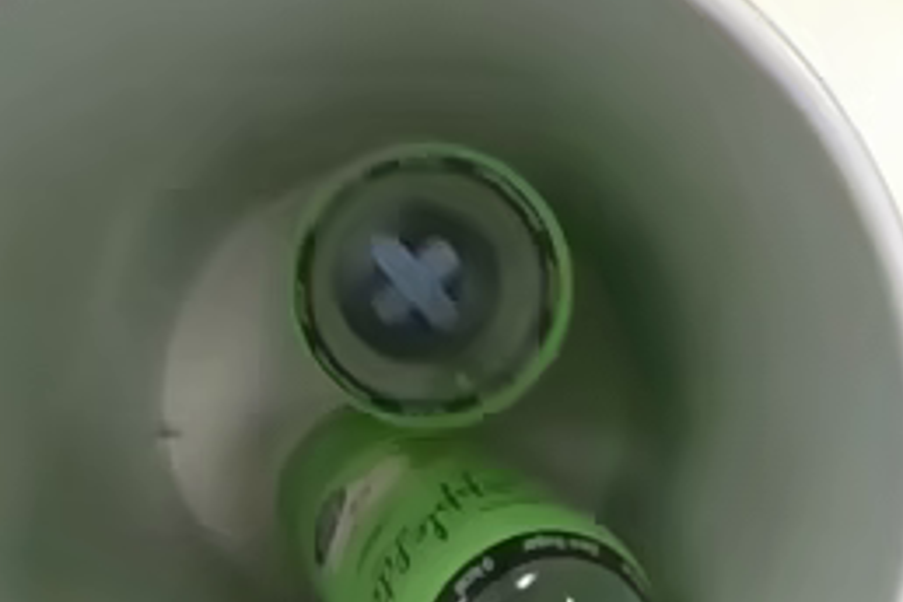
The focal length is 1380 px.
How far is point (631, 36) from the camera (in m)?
0.266
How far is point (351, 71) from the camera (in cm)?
34.7
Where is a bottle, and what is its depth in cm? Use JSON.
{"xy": [442, 288], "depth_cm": 28.4}
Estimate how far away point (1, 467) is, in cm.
32.3
